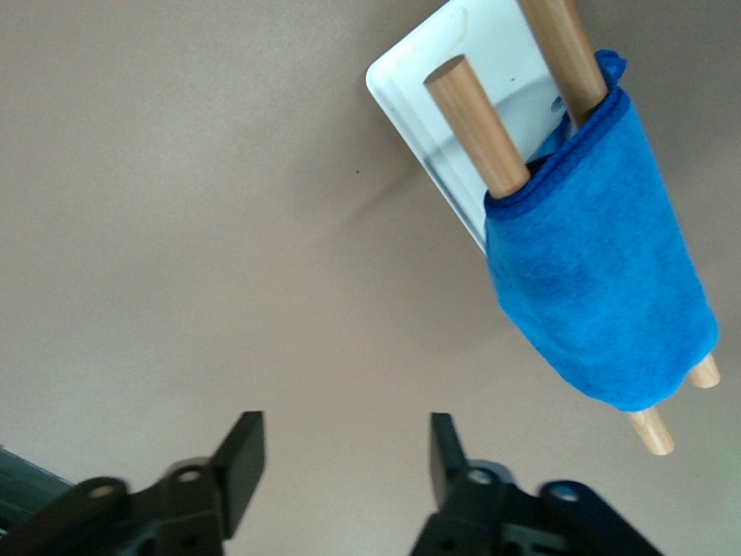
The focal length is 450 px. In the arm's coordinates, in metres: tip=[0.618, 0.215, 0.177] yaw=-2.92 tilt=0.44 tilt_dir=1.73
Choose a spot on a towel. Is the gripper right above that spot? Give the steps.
Towel: pixel (595, 278)
Where the gripper would land: (365, 238)
Gap right in the picture ≈ 0.100 m
Gap up in the picture ≈ 0.045 m (measured in the arm's xy plane; from this camera angle, the point appears below the landing spot)
Picture right, in the arm's axes = (cos(yaw), sin(yaw)) = (cos(-2.92), sin(-2.92)) = (-0.976, -0.220)
Picture up, in the arm's axes = (-sin(yaw), cos(yaw)) = (0.220, -0.976)
Move = gap right * picture right + gap up * picture up = 0.100 * (-0.976, -0.220) + 0.045 * (0.220, -0.976) = (-0.088, -0.066) m
Target = tip + move = (0.618, 0.215) + (-0.088, -0.066) = (0.530, 0.149) m
Length of the move = sqrt((-0.088)^2 + (-0.066)^2) = 0.110 m
Lined up (within 0.02 m)? 0.110 >= 0.02, so no
